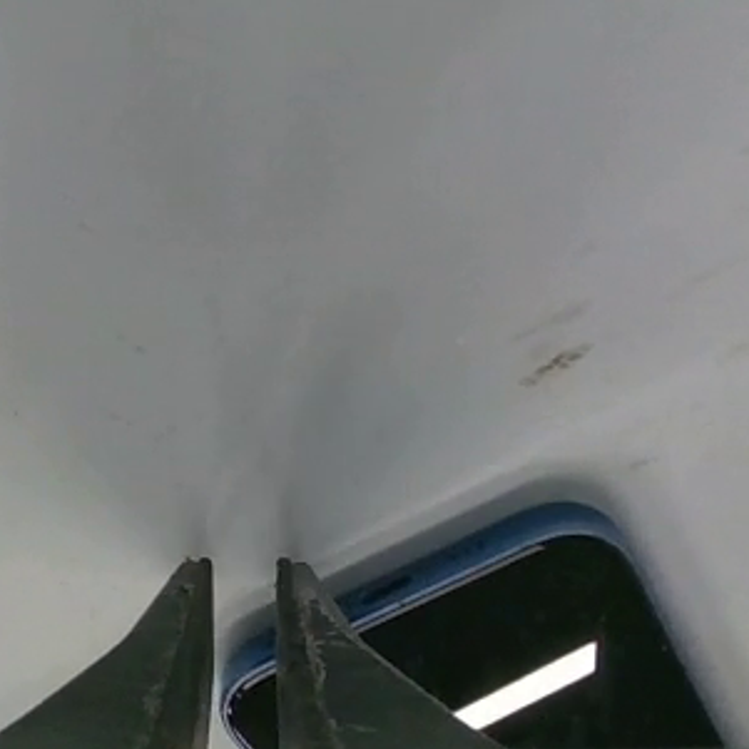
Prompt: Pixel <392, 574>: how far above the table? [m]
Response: ~0.000 m

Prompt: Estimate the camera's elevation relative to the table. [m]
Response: ~0.126 m

